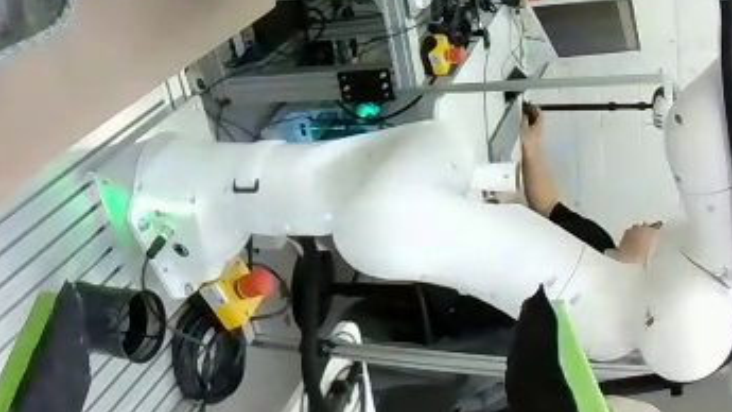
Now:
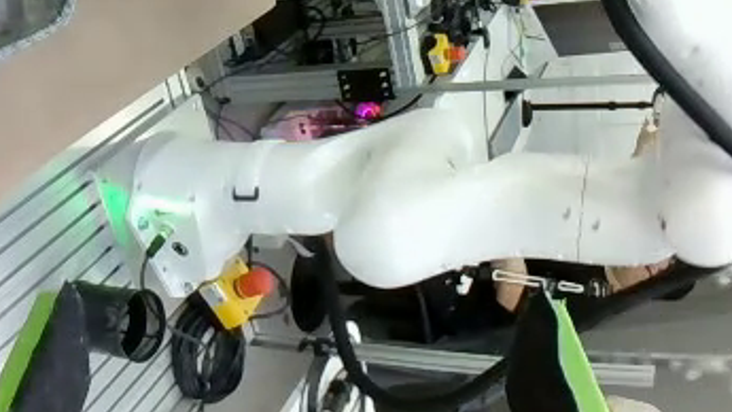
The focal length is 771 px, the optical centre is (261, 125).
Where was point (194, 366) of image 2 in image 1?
[194, 367]
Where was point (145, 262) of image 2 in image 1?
[146, 263]
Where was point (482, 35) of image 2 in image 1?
[482, 36]
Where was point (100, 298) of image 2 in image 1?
[101, 299]
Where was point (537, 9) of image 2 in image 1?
[537, 10]
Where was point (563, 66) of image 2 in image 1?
[563, 67]
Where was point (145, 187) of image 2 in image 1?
[146, 189]
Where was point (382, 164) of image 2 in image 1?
[383, 168]
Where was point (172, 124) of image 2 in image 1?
[173, 125]
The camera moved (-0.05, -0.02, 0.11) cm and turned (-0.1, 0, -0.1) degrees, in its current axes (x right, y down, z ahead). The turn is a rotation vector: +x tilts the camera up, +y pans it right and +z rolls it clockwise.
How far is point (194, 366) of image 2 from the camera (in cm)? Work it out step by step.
In image 1: (194, 367)
Lens distortion: too large to triangulate
Estimated depth: about 104.0 cm
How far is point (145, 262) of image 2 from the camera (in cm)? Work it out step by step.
In image 1: (146, 263)
Lens distortion: small
Without the rotation = (146, 263) rotated by (0.1, 0, 0.1) degrees = (146, 261)
Disparity in x = 146 - 145 = 1 px, too small to triangulate
Estimated depth: about 93.0 cm
